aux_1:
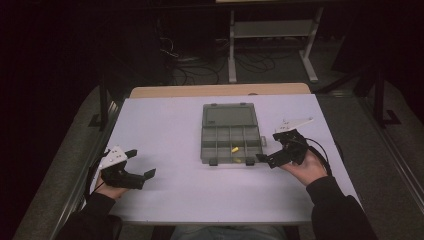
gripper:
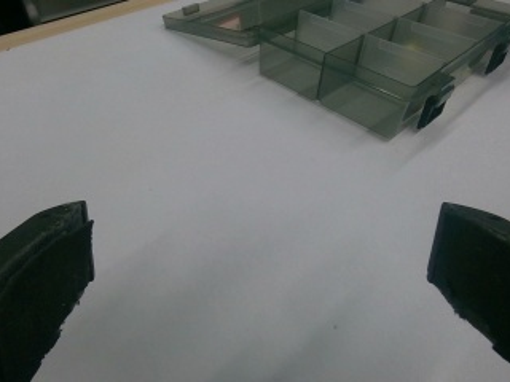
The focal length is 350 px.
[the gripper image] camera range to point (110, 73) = 12 inches
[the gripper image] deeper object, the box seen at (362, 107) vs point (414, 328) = the box seen at (362, 107)
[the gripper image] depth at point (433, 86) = 9 inches
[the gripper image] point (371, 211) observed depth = 8 inches
